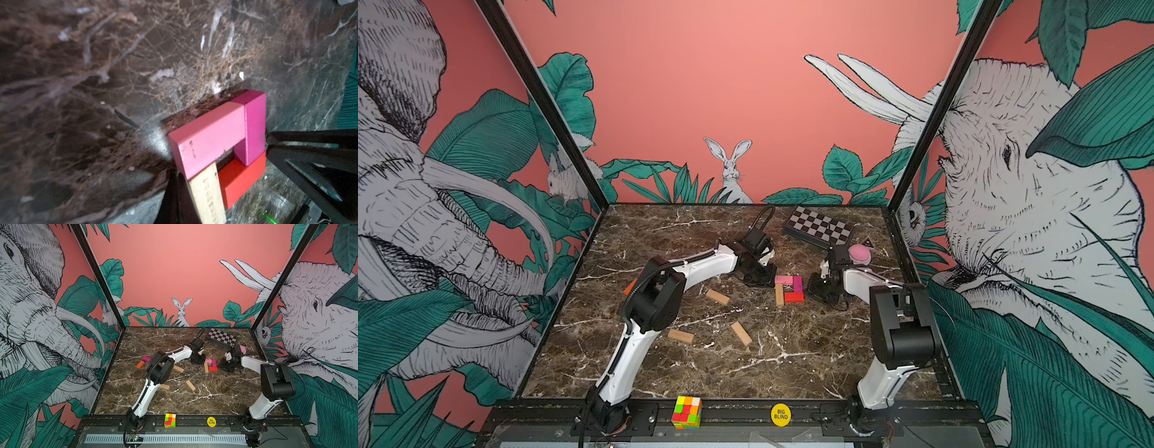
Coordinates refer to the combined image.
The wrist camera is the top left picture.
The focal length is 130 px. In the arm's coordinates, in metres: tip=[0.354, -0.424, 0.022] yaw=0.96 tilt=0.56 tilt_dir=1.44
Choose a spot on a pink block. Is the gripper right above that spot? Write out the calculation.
Pink block: at (209, 136)
Going straight down, the gripper lands at: (174, 177)
Gap right in the image: about 0.018 m
Gap up in the image: about 0.034 m
Image right, in the arm's axes = (cos(yaw), sin(yaw)) = (cos(0.96), sin(0.96)) = (0.574, 0.819)
Image up, in the arm's axes = (-sin(yaw), cos(yaw)) = (-0.819, 0.574)
Move = gap right * image right + gap up * image up = 0.018 * (0.574, 0.819) + 0.034 * (-0.819, 0.574) = (-0.018, 0.034) m
Target = tip + move = (0.354, -0.424) + (-0.018, 0.034) = (0.336, -0.390) m
Length of the move = sqrt((-0.018)^2 + 0.034^2) = 0.038 m
Lined up (within 0.02 m)? 0.038 >= 0.02, so no
